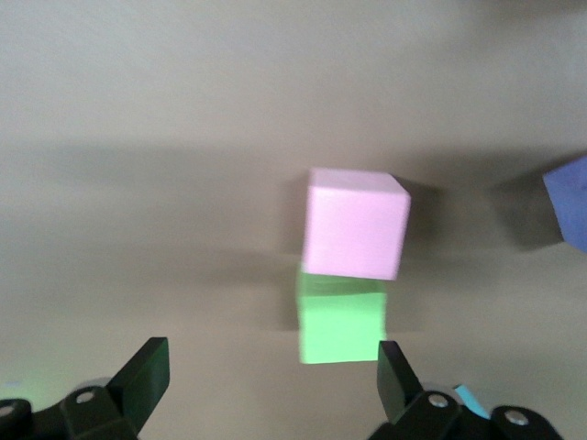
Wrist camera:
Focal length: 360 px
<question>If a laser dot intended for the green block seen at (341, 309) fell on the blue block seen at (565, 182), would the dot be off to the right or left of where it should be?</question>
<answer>Right</answer>
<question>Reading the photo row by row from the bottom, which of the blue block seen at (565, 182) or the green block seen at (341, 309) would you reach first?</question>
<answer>The green block</answer>
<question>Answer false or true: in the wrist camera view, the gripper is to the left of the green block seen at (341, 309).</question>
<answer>True</answer>
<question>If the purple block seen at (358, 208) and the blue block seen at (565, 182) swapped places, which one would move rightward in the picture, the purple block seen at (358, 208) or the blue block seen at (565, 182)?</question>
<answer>The purple block</answer>
